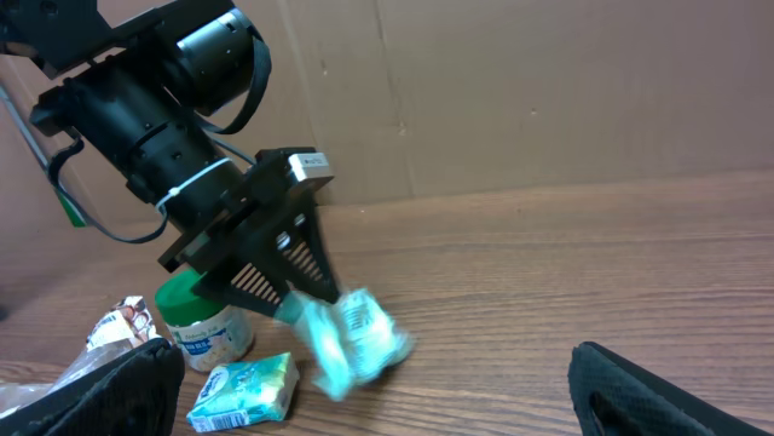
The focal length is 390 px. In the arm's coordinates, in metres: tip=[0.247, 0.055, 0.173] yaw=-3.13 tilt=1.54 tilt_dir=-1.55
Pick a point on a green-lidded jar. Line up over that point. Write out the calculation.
Green-lidded jar: pixel (211, 328)
Going straight down, the gripper lands: below the picture
Gap right in the picture ~ -0.189 m
Gap up in the picture ~ 0.202 m
Picture right, in the arm's axes = (cos(yaw), sin(yaw)) = (cos(-3.13), sin(-3.13)) = (-1.000, -0.012)
Picture up, in the arm's axes = (-sin(yaw), cos(yaw)) = (0.012, -1.000)
Move = gap right * picture right + gap up * picture up = -0.189 * (-1.000, -0.012) + 0.202 * (0.012, -1.000) = (0.191, -0.200) m
Goal = tip + move = (0.247, 0.055) + (0.191, -0.200) = (0.438, -0.145) m
Distance to move = sqrt(0.191**2 + (-0.200)**2) = 0.277 m
Lined up already (within 0.02 m)? 0.277 >= 0.02, so no
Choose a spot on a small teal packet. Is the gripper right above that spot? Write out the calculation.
Small teal packet: pixel (246, 394)
Going straight down, the gripper lands: below the picture
Gap right in the picture ~ -0.140 m
Gap up in the picture ~ 0.139 m
Picture right, in the arm's axes = (cos(yaw), sin(yaw)) = (cos(-3.13), sin(-3.13)) = (-1.000, -0.012)
Picture up, in the arm's axes = (-sin(yaw), cos(yaw)) = (0.012, -1.000)
Move = gap right * picture right + gap up * picture up = -0.140 * (-1.000, -0.012) + 0.139 * (0.012, -1.000) = (0.142, -0.137) m
Goal = tip + move = (0.247, 0.055) + (0.142, -0.137) = (0.389, -0.082) m
Distance to move = sqrt(0.142**2 + (-0.137)**2) = 0.197 m
Lined up (within 0.02 m)? 0.197 >= 0.02, so no
